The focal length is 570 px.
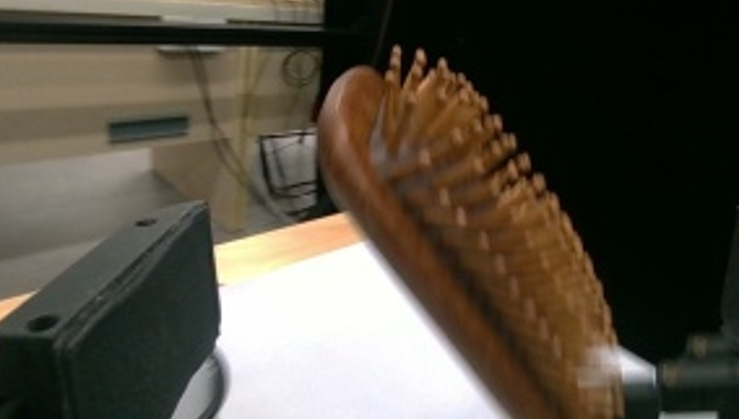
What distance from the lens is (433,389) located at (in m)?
0.440

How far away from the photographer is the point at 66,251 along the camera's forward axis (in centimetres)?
161.1

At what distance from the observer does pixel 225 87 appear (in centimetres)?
160.1

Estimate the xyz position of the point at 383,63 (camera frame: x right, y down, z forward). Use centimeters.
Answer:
(3.9, -37.9, 145.9)

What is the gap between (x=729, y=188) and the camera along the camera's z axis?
105.4cm

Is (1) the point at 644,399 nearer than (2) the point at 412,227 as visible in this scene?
No

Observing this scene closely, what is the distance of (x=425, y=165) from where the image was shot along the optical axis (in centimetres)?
14.9

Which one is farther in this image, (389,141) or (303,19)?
(303,19)

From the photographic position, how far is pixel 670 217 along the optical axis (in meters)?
1.158

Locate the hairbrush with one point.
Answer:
(472,256)

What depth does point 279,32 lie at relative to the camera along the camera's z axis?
1.288 m

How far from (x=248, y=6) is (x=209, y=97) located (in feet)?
0.886

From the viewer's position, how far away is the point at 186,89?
1533 mm

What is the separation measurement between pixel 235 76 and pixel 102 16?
0.413 meters

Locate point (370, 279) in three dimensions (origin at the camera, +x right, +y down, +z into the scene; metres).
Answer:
(0.002, 0.070, 0.568)

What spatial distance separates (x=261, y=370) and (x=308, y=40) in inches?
41.47
